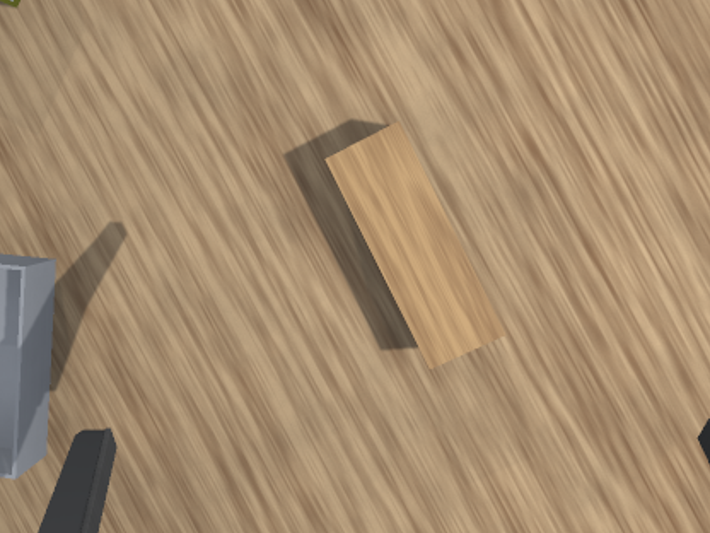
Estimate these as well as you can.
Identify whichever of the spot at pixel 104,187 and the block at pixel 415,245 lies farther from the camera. spot at pixel 104,187
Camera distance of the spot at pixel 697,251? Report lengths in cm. 45.8
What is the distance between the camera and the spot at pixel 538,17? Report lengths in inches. 17.6
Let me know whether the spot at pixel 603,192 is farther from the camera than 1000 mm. No
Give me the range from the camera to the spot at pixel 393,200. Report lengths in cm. 41.4
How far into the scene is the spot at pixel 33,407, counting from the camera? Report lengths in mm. 479
